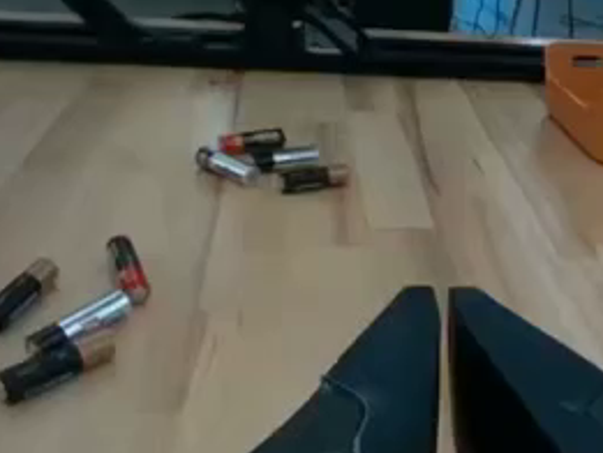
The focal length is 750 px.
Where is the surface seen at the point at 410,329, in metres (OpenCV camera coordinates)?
(0.013, 0.012, 0.089)

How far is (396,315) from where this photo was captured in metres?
0.094

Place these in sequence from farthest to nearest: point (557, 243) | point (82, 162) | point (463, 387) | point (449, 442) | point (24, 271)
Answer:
point (82, 162)
point (557, 243)
point (24, 271)
point (449, 442)
point (463, 387)

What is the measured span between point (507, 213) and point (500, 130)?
15.2 centimetres

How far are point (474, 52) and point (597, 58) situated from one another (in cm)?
13.7

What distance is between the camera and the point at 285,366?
13.59 inches

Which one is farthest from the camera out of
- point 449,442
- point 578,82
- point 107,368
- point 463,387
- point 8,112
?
point 578,82

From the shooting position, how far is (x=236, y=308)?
1.259 ft

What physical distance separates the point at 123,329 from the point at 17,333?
0.048 m

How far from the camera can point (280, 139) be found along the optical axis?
0.551 meters

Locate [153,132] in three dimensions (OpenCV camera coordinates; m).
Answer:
(-0.111, -0.071, 0.577)

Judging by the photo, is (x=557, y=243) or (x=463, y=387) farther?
(x=557, y=243)

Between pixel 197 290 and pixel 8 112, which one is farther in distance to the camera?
pixel 8 112

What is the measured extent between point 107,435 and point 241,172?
23.3 centimetres

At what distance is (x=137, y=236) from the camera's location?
0.440m

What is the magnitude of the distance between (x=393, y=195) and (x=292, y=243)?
0.311ft

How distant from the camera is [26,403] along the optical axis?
322 mm

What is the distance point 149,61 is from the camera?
724mm

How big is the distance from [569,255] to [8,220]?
1.093ft

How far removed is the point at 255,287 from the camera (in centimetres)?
40.1

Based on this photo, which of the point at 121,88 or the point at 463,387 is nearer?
the point at 463,387

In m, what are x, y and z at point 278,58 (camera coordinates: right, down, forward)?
(-0.021, -0.162, 0.723)

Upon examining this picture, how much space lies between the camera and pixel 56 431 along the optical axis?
1.009 feet
